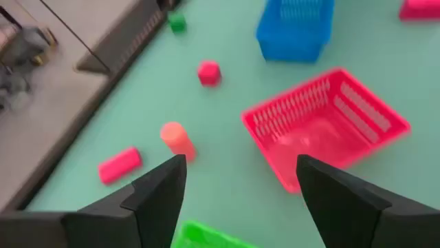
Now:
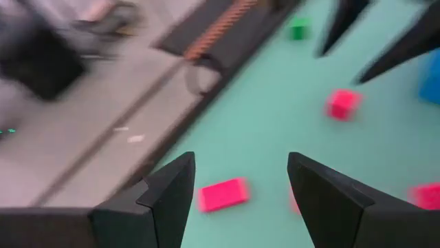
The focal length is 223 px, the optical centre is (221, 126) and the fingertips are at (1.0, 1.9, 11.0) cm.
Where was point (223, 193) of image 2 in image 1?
[120, 165]
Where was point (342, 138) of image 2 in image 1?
[212, 101]
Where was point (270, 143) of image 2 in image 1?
[157, 117]
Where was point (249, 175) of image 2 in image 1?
[140, 144]
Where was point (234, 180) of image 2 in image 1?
[128, 152]
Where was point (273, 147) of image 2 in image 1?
[159, 118]
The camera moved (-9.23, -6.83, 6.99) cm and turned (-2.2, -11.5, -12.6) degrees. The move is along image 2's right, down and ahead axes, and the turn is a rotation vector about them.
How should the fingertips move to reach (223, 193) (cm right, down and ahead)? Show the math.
Same point in image 1: (120, 165)
Lens distortion: small
Corrected for the turn = (120, 165) rotated by (2.2, 11.5, 12.6) degrees = (165, 137)
Shift in x = 165 - 223 = -58 px
Pixels from centre = 165 - 221 = -56 px
Depth = (focal length · move right - pixels from centre · move ahead) / shift = (223 · (-9.23) - (-56) · 6.99) / (-58) = (-2058.29 - (-391.44)) / (-58) = -1666.85 / (-58) = 28.7 cm
Right of the camera = (x - centre x) · depth / focal length = (223 - 221) · 28.7 / 223 = 0.3 cm
Down from the camera = (y - centre y) · depth / focal length = (193 - 126) · 28.7 / 223 = 8.6 cm
Offset = (right, down, depth) - fingertips = (0.3, 8.6, 28.7) - (1.0, 1.9, 11.0) = (-0.7, 6.7, 17.7) cm
Between the fingers? no
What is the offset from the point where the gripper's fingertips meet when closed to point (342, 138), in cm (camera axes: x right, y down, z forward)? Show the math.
Same point in image 1: (212, 101)
Lens distortion: small
Corrected for the turn = (212, 101) rotated by (2.2, 11.5, 12.6) degrees = (264, 95)
Shift in x = 264 - 342 = -78 px
Pixels from centre = 264 - 221 = 43 px
Depth = (focal length · move right - pixels from centre · move ahead) / shift = (223 · (-9.23) - 43 · 6.99) / (-78) = (-2058.29 - 300.57) / (-78) = -2358.86 / (-78) = 30.2 cm
Right of the camera = (x - centre x) · depth / focal length = (342 - 221) · 30.2 / 223 = 16.4 cm
Down from the camera = (y - centre y) · depth / focal length = (138 - 126) · 30.2 / 223 = 1.6 cm
Offset = (right, down, depth) - fingertips = (16.4, 1.6, 30.2) - (1.0, 1.9, 11.0) = (15.4, -0.3, 19.2) cm
Between the fingers? no
